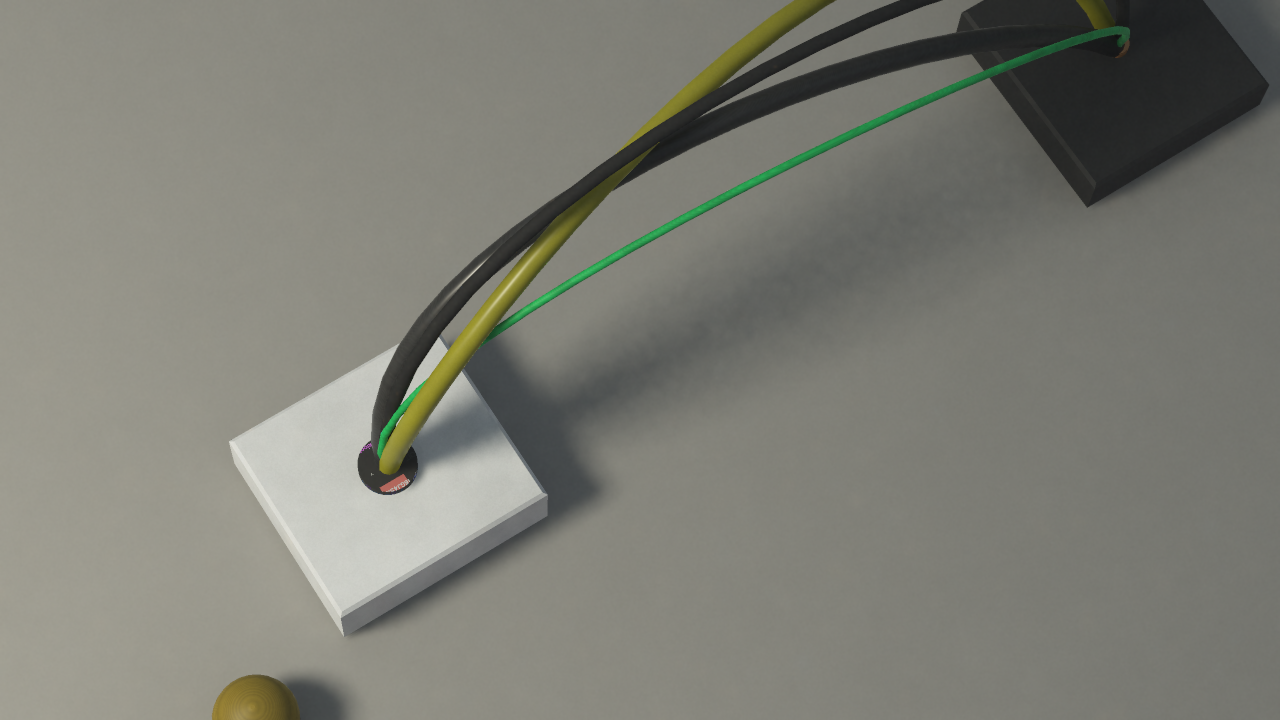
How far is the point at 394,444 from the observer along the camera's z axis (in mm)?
1514

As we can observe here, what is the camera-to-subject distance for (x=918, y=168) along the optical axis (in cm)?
167.1

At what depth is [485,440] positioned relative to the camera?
1.567 metres

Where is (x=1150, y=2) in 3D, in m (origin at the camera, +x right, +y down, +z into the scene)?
(0.273, -0.192, 1.681)

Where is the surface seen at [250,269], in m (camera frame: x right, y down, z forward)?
(-0.203, -0.047, 1.637)

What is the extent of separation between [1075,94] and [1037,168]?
45 millimetres

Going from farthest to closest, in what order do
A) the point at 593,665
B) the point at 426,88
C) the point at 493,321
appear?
the point at 426,88 → the point at 593,665 → the point at 493,321

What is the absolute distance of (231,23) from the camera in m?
1.688

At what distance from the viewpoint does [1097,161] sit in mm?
1645

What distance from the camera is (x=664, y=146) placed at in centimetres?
145.8

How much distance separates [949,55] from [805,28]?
184 millimetres

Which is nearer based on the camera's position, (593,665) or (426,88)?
(593,665)

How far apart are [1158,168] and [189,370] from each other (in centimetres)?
52.4

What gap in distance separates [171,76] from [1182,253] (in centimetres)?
54.6

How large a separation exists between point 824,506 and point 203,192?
1.201 ft

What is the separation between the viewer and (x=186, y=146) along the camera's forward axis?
1661mm

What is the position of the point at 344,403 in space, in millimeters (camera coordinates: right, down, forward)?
(-148, 22, 1572)

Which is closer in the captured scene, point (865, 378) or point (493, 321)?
point (493, 321)

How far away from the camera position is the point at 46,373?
5.287 feet

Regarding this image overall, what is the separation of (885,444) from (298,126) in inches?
13.96

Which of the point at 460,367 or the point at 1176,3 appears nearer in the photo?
the point at 460,367

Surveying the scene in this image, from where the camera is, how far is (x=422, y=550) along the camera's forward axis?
60.83 inches

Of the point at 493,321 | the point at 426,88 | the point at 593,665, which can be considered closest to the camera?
the point at 493,321
